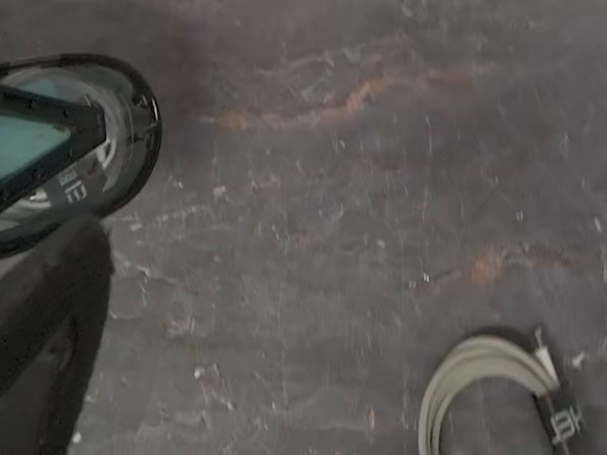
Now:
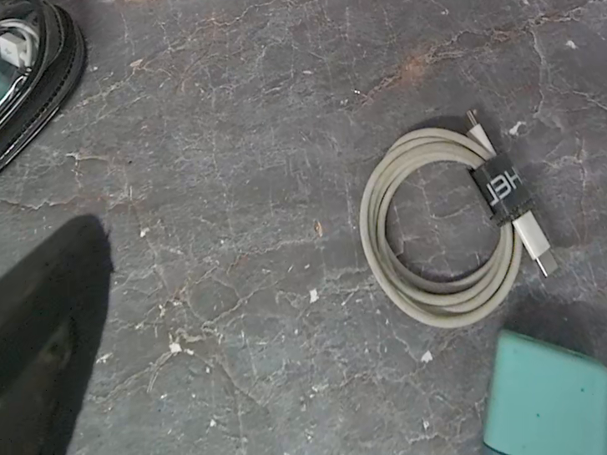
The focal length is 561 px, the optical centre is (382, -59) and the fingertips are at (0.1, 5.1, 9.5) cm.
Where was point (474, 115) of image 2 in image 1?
[540, 335]
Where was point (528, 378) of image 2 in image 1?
out of view
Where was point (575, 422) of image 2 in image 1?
out of view
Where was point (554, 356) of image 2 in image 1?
out of view
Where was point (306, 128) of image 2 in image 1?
[372, 303]
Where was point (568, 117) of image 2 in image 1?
out of view
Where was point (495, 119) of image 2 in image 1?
[559, 345]
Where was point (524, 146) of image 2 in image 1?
[586, 382]
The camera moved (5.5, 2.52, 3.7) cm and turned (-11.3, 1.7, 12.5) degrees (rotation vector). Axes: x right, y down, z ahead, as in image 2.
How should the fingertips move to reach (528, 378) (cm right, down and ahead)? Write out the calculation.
Same point in image 1: out of view, so can't triangulate
Depth by eye ≈ 20.5 cm
Right of the camera ≈ 5.3 cm
Down from the camera ≈ 15.0 cm
From the fingertips = (right, down, depth) - fingertips = (5.3, 15.0, 20.5) - (0.1, 5.1, 9.5) = (5.2, 9.9, 11.0) cm
If I closed now, would that point be between the fingertips? no
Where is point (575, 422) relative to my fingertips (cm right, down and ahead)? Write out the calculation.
Same point in image 1: out of view, so can't triangulate
Depth by eye ≈ 19.8 cm
Right of the camera ≈ 6.8 cm
Down from the camera ≈ 15.9 cm
From the fingertips = (right, down, depth) - fingertips = (6.8, 15.9, 19.8) - (0.1, 5.1, 9.5) = (6.7, 10.8, 10.3) cm
If I closed now, would that point be between the fingertips? no
